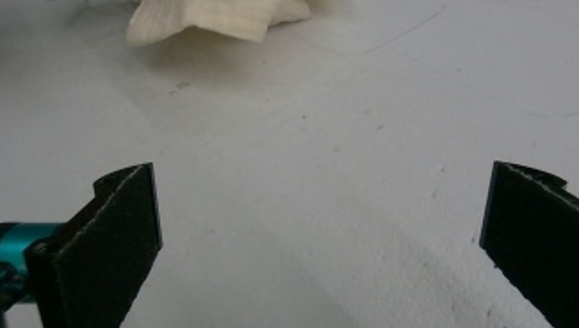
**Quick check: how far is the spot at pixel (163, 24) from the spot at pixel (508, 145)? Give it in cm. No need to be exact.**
About 22 cm.

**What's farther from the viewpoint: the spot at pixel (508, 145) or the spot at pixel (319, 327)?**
Looks like the spot at pixel (508, 145).

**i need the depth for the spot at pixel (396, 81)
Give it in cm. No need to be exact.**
It's roughly 26 cm from the lens.

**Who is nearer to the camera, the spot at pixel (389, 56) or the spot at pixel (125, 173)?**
The spot at pixel (125, 173) is closer to the camera.

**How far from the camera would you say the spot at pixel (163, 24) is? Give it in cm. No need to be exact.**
Roughly 25 cm from the viewpoint.

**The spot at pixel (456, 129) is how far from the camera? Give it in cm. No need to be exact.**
About 23 cm.

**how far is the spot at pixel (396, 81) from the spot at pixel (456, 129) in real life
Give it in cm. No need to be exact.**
Best guess: 5 cm.

